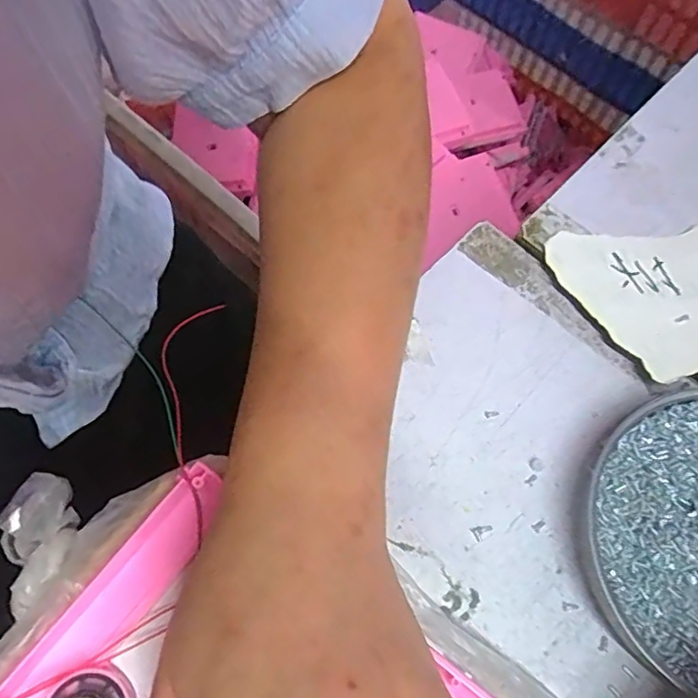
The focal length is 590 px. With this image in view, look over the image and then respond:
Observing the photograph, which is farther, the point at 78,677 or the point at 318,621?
the point at 78,677

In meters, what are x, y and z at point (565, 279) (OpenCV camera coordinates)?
(0.117, -0.037, 0.321)

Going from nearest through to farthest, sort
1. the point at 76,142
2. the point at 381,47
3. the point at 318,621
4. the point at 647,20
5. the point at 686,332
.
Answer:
the point at 318,621 < the point at 76,142 < the point at 381,47 < the point at 686,332 < the point at 647,20

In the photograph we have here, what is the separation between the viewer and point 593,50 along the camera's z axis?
1.071 meters

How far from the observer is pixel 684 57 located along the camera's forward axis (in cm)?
92.1

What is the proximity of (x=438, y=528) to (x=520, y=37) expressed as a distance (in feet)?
3.836

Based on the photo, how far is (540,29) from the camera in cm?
113.0

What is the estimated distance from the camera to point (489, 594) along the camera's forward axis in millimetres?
259

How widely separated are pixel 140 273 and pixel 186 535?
199mm

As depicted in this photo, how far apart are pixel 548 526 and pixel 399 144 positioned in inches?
7.33

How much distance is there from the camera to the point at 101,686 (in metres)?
0.206

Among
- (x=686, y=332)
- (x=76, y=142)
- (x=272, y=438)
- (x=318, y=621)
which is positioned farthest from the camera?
(x=686, y=332)

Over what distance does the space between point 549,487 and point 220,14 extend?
24.2 cm

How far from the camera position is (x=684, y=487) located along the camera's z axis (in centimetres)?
27.4

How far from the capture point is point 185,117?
801 millimetres

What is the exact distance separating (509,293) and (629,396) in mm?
82

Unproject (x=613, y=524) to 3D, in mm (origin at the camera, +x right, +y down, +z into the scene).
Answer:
(121, 81, 267)

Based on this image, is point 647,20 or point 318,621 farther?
point 647,20

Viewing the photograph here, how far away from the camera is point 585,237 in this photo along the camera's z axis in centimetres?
33.1

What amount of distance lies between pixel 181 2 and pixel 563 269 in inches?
8.73

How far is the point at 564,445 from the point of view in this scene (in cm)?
28.7

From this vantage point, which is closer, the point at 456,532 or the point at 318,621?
the point at 318,621

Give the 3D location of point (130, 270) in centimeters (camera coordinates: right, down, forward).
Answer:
(-13.5, -4.8, 36.7)
